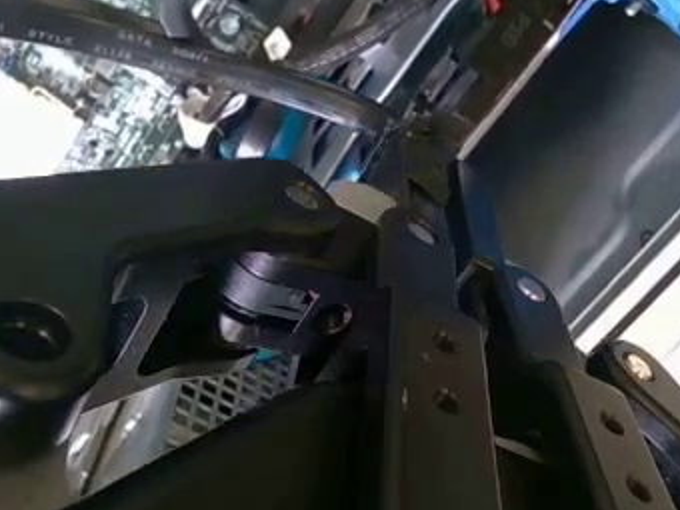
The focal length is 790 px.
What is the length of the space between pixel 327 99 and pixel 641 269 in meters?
0.081

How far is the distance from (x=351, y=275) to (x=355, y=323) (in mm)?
11

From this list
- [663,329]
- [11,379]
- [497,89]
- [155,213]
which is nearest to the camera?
[11,379]

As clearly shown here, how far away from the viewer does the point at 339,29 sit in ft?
0.698

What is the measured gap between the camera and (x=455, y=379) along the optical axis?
0.087 m

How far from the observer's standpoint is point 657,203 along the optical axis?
18.8 cm

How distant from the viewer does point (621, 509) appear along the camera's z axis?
0.249 feet

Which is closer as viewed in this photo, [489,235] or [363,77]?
[489,235]

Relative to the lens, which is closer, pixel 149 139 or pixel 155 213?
pixel 155 213

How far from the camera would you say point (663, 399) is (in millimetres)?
107

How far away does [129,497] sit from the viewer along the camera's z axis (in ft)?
0.221

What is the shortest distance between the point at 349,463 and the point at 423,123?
89 mm

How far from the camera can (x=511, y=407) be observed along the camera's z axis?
0.104m

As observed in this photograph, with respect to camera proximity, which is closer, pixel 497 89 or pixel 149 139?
pixel 497 89

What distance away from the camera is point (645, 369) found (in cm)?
11.3

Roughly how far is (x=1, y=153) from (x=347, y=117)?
0.199 m

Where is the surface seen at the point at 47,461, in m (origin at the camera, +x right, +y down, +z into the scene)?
(-0.026, 0.018, 0.072)

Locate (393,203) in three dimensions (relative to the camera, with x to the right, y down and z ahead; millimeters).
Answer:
(8, -8, 124)

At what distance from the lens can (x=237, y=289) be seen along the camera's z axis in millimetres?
105

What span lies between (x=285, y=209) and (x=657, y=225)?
0.112 meters

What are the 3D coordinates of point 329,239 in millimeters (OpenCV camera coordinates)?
(-1, -2, 109)

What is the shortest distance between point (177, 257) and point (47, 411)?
2.8cm

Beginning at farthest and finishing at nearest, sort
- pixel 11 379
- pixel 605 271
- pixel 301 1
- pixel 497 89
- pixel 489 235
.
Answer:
pixel 301 1, pixel 605 271, pixel 497 89, pixel 489 235, pixel 11 379
